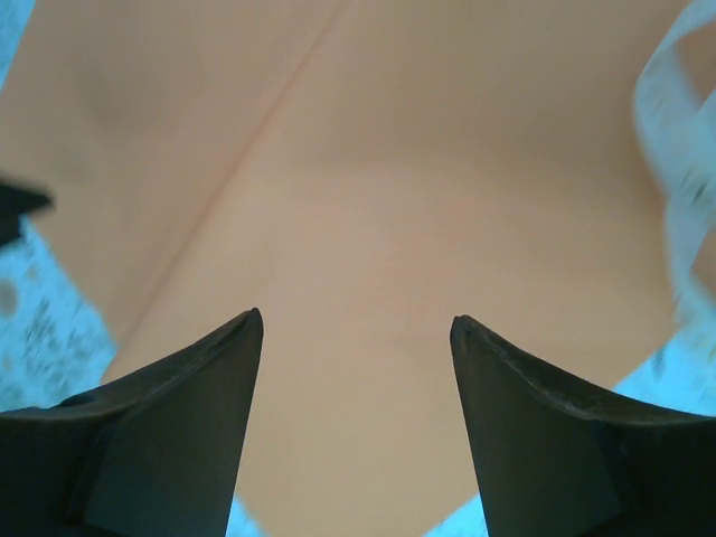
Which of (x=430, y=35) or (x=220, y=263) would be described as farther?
(x=220, y=263)

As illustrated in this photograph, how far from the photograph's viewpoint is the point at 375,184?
26.9cm

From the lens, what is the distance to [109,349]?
0.381 metres

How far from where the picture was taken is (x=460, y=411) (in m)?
0.259

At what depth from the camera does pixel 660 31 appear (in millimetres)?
205

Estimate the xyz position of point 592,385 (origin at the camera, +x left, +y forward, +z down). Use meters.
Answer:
(-0.046, 0.087, 0.024)

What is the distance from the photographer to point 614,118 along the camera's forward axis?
216 mm

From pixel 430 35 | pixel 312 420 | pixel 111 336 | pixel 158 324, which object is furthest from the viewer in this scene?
pixel 111 336

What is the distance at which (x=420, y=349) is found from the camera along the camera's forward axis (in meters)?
0.266

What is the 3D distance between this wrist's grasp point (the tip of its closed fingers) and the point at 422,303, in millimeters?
120

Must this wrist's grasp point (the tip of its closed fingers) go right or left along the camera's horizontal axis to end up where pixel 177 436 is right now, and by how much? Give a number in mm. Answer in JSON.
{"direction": "left", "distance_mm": 33}

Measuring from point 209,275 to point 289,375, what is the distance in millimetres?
96

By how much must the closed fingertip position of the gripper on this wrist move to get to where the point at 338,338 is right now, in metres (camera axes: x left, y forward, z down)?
(0.013, 0.139, 0.028)

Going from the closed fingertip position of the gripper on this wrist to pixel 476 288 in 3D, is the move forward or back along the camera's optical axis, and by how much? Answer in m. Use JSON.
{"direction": "forward", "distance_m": 0.100}

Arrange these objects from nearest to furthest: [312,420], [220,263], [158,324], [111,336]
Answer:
[312,420] → [220,263] → [158,324] → [111,336]

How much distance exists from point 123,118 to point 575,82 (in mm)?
327

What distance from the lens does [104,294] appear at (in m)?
0.377

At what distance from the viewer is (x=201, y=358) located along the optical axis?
101 mm

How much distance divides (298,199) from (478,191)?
116mm

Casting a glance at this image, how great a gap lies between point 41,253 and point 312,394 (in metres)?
0.303

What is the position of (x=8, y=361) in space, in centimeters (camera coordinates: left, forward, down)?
(35.9, 44.4, 9.7)

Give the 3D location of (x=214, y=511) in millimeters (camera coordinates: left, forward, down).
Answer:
(35, 103, 58)

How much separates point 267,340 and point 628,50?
0.885 ft

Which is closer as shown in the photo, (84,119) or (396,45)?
(396,45)

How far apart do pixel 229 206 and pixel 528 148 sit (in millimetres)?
201

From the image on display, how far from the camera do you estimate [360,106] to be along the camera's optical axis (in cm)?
26.8

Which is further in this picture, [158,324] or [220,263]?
[158,324]
